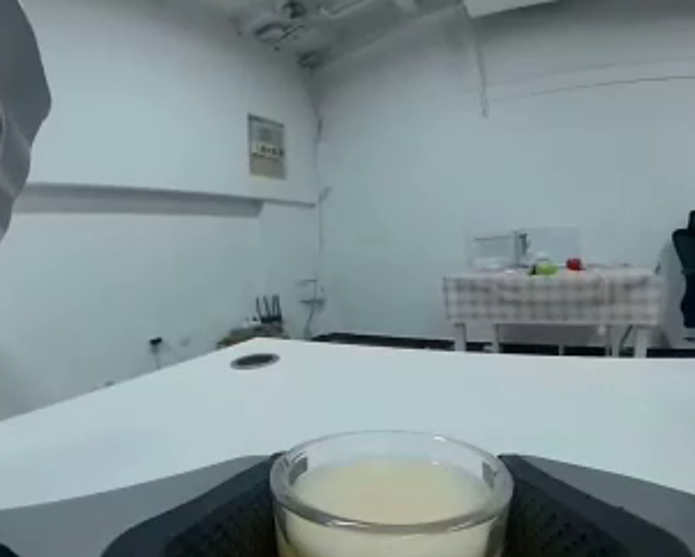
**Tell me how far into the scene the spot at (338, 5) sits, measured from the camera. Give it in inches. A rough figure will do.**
Approx. 93 inches

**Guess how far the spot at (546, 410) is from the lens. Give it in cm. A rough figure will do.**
Approx. 25 centimeters

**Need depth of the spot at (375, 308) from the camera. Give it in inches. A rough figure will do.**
Approx. 126 inches

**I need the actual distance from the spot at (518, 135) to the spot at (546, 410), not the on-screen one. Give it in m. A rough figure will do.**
Approx. 2.64 meters

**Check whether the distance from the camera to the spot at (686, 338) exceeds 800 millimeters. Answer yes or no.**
Yes

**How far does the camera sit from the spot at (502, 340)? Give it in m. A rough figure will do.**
Approx. 2.56 meters

